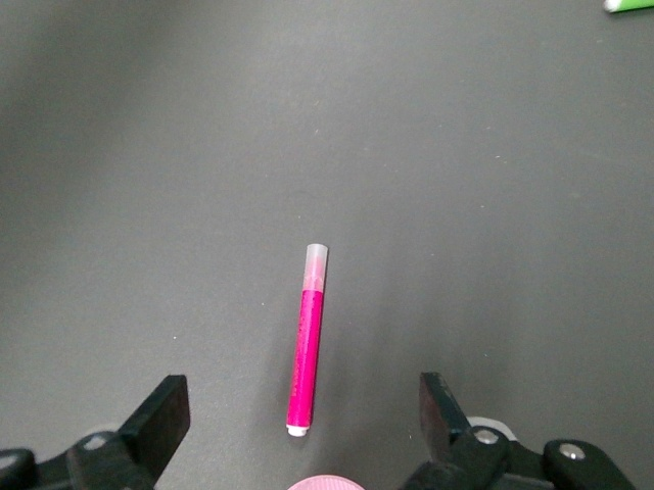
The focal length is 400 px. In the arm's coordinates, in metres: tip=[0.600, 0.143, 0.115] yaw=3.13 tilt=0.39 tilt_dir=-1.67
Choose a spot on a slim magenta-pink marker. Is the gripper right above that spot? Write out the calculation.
Slim magenta-pink marker: at (302, 385)
Spot straight below the gripper: (310, 388)
Gap right in the picture: about -0.005 m
Gap up in the picture: about 0.002 m
Picture right, in the arm's axes = (cos(yaw), sin(yaw)) = (cos(3.13), sin(3.13)) = (-1.000, 0.012)
Picture up, in the arm's axes = (-sin(yaw), cos(yaw)) = (-0.012, -1.000)
Move = gap right * picture right + gap up * picture up = -0.005 * (-1.000, 0.012) + 0.002 * (-0.012, -1.000) = (0.005, -0.002) m
New position = tip + move = (0.600, 0.143) + (0.005, -0.002) = (0.605, 0.141) m
Distance to move = sqrt(0.005^2 + (-0.002)^2) = 0.005 m
Lined up (within 0.02 m)? 0.005 < 0.02, so yes
